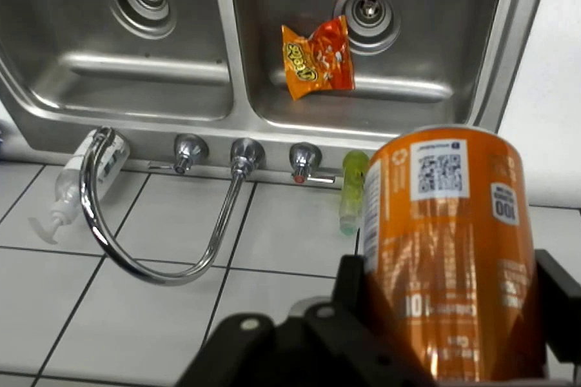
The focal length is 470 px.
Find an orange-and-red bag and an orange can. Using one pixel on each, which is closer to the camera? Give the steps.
Orange-and-red bag: pixel (316, 55), depth ≈ 79.3 cm
Orange can: pixel (447, 236), depth ≈ 13.7 cm
Comparison: 13.7 < 79.3
Closer to the camera: orange can
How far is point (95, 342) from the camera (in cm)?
66.3
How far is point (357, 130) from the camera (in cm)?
80.2
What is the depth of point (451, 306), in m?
0.13
